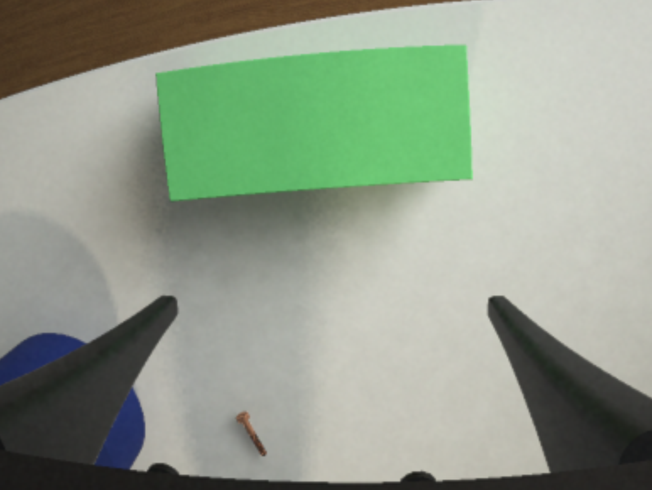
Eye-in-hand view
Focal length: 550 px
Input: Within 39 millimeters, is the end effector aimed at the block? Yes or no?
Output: no
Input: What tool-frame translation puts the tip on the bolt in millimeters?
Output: left by 52 millimeters, then down by 114 millimeters, then forward by 92 millimeters
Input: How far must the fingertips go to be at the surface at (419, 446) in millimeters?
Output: approx. 164 millimeters
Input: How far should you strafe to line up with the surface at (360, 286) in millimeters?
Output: right by 9 millimeters
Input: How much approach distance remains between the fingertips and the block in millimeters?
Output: approx. 48 millimeters
